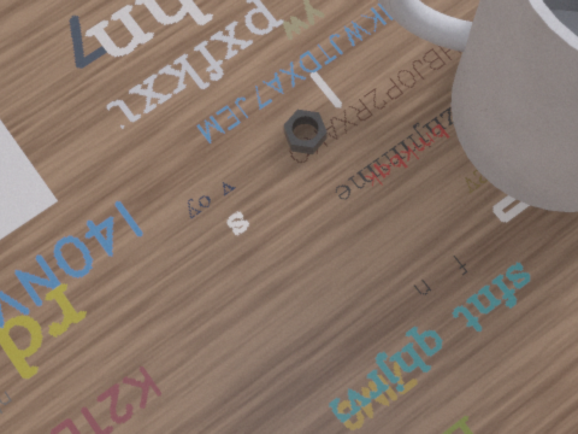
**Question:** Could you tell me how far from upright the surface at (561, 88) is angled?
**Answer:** approximately 0°

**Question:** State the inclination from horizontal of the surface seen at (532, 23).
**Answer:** approximately 90°

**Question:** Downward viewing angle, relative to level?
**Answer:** approximately 72°

